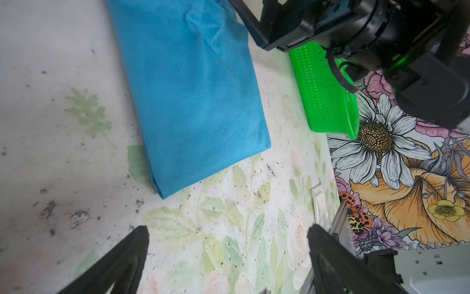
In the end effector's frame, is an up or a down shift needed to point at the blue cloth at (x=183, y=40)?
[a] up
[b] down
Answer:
a
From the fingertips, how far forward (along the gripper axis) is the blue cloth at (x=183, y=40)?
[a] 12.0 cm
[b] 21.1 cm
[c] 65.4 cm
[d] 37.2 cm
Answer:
a
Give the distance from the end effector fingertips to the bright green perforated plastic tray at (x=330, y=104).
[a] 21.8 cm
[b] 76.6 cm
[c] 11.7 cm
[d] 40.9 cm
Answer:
d
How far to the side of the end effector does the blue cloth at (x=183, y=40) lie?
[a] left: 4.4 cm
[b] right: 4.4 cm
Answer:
a
